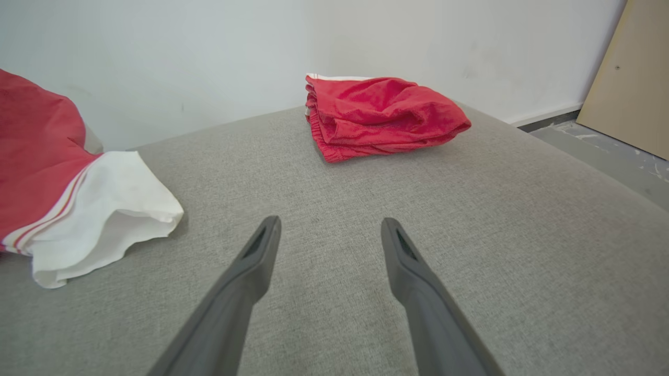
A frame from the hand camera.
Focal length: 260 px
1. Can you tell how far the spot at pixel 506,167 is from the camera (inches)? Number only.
9.4
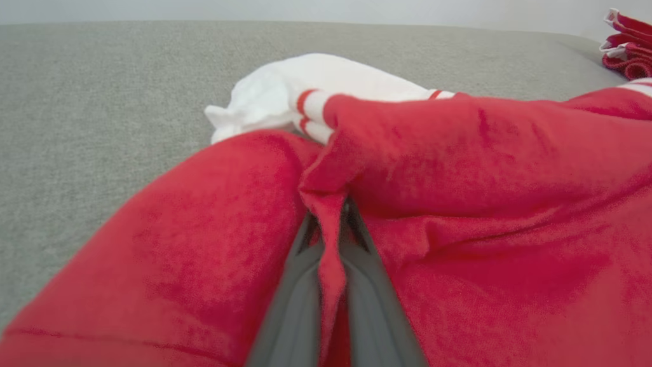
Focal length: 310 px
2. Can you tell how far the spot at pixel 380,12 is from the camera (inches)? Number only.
18.8
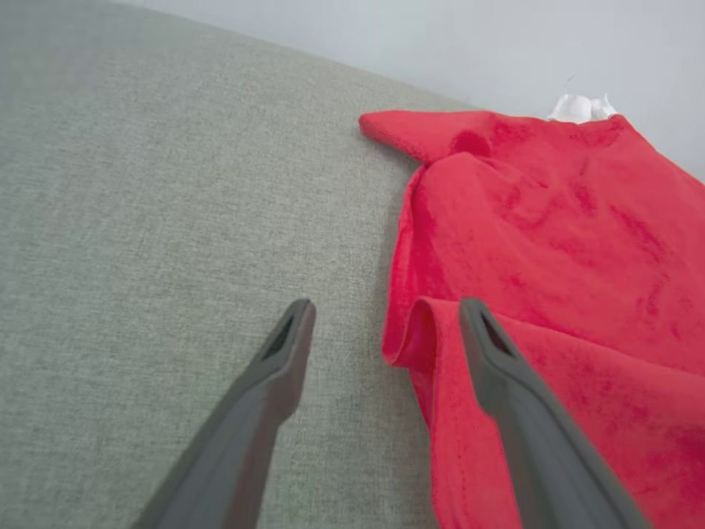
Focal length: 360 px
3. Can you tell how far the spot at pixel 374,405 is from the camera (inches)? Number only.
5.5
